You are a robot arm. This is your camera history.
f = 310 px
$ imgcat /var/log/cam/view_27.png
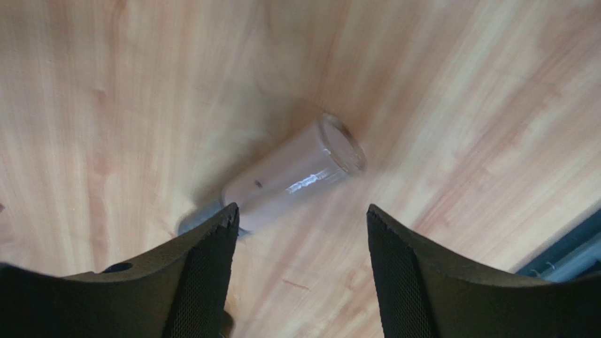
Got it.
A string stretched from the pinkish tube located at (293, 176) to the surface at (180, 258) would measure 6.7cm.
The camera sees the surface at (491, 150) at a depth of 14.4cm.
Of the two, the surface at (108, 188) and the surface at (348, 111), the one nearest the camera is the surface at (348, 111).
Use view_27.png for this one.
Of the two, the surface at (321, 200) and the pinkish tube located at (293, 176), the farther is the surface at (321, 200).
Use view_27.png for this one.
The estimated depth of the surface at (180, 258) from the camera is 8.2cm.
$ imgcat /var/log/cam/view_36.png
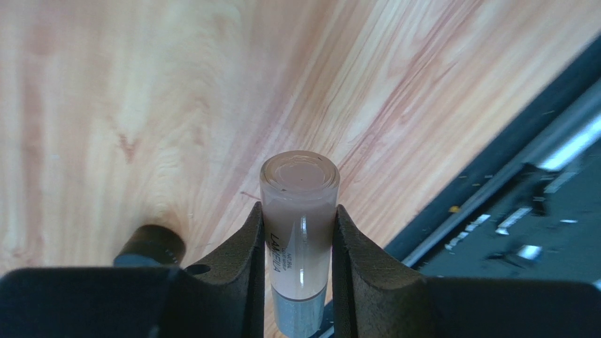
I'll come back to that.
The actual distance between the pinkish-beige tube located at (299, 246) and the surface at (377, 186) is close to 10.2cm.
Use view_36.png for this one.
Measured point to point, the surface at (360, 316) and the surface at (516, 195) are 19.2cm apart.
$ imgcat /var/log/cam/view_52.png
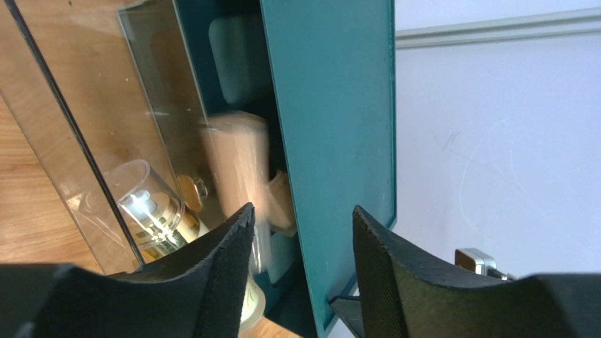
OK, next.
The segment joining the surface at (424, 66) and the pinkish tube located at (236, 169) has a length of 49.6cm.
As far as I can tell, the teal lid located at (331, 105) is 26.1cm from the camera.
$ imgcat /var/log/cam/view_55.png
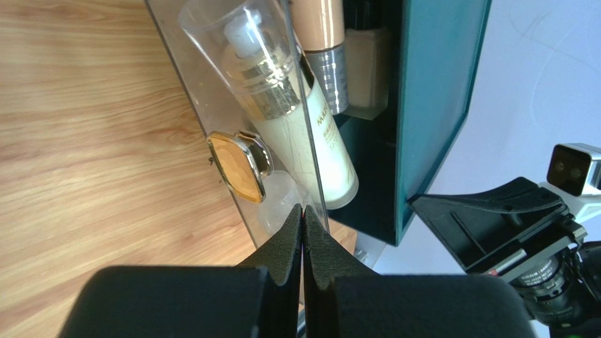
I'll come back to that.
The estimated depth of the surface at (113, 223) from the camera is 22.3cm.
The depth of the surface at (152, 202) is 24.4cm.
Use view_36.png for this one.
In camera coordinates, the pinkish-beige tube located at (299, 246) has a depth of 12.3cm.
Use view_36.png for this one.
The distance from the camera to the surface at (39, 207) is 25.0cm.
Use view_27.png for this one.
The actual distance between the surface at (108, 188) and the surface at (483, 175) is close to 23.1cm.
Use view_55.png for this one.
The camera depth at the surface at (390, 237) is 27.6cm.
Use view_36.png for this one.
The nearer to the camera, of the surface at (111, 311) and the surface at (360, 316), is the surface at (111, 311).
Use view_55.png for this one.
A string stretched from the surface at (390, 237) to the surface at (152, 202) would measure 20.6cm.
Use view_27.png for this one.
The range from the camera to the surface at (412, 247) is 9.2cm.
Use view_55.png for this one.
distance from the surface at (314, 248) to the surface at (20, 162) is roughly 18.3cm
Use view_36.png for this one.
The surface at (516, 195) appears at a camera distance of 20.1cm.
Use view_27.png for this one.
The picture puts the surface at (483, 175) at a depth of 15.1cm.
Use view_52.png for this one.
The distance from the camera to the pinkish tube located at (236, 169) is 23.6cm.
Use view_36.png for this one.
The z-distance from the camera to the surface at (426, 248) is 24.8cm.
